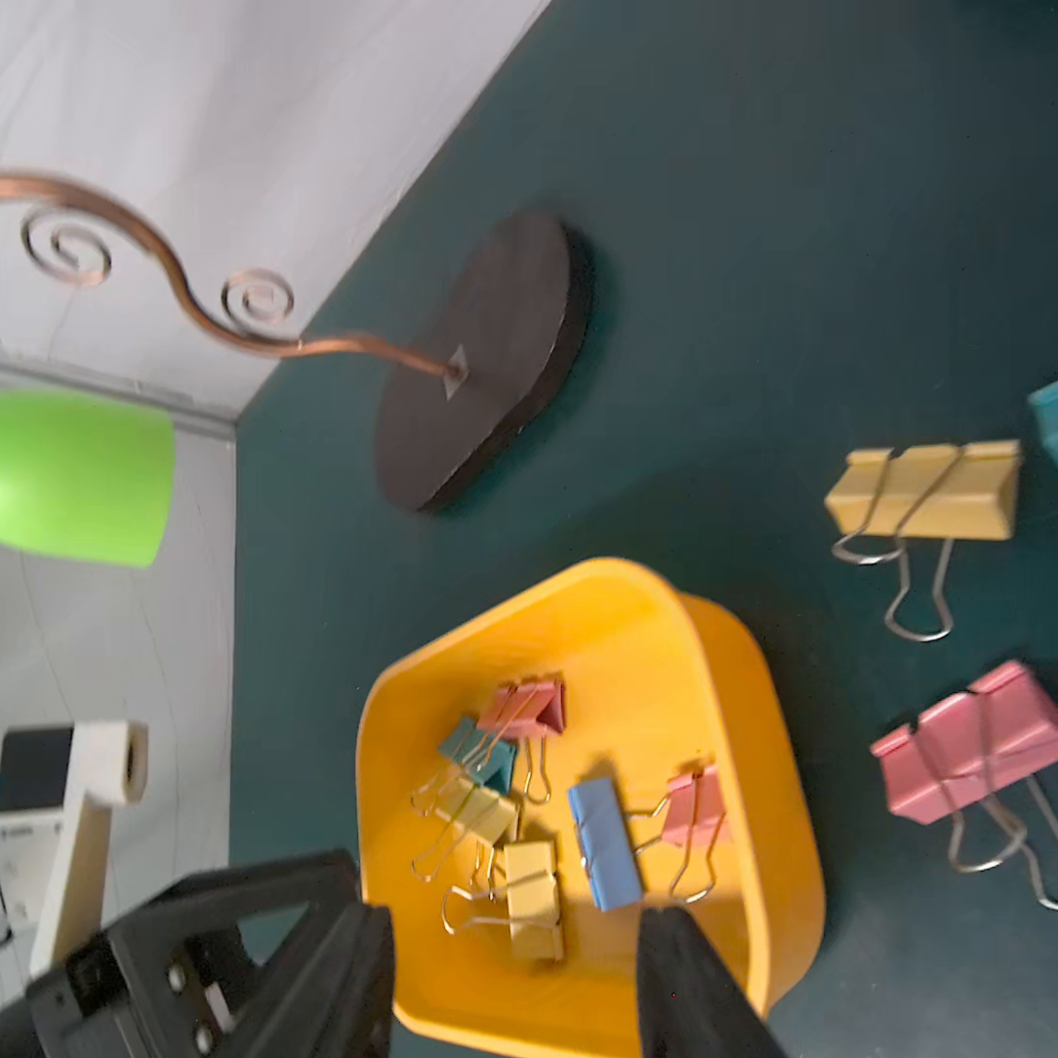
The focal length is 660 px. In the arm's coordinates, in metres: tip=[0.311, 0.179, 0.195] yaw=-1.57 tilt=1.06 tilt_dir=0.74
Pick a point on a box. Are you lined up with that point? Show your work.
Box: pixel (761, 709)
Where the gripper would land if it went straight down: (946, 841)
Gap right in the image ≈ -0.047 m
Gap up in the image ≈ 0.040 m
Image right, in the arm's axes = (cos(yaw), sin(yaw)) = (cos(-1.57), sin(-1.57)) = (0.001, -1.000)
Image up, in the arm's axes = (-sin(yaw), cos(yaw)) = (1.000, 0.001)
Move = gap right * image right + gap up * image up = -0.047 * (0.001, -1.000) + 0.040 * (1.000, 0.001) = (0.040, 0.047) m
Goal = tip + move = (0.311, 0.179) + (0.040, 0.047) = (0.351, 0.226) m
Distance to move = sqrt(0.040^2 + 0.047^2) = 0.062 m
Lined up (within 0.02 m)? 0.062 >= 0.02, so no
